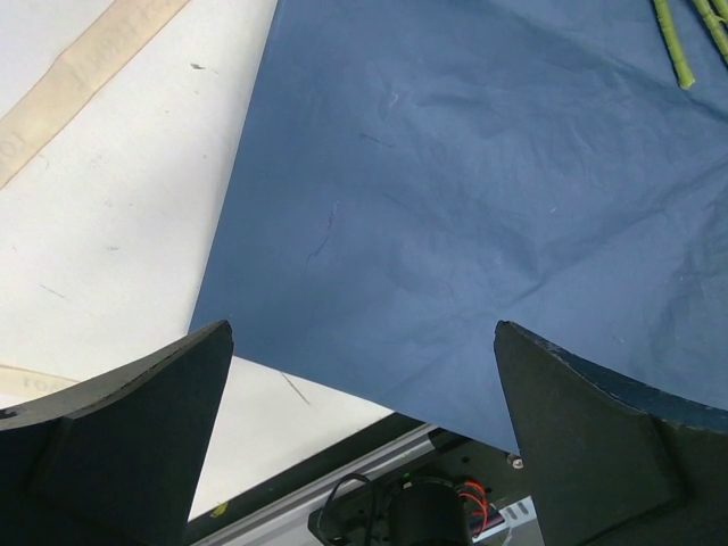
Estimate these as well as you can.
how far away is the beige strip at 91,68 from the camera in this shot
24.2 centimetres
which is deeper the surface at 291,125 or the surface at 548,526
the surface at 291,125
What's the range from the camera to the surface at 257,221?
27.6 centimetres
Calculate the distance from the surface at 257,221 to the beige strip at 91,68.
12.6 centimetres
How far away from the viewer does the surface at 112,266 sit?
28.4 centimetres
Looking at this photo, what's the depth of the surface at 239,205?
27.2 centimetres
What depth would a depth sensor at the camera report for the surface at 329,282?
29.1 centimetres
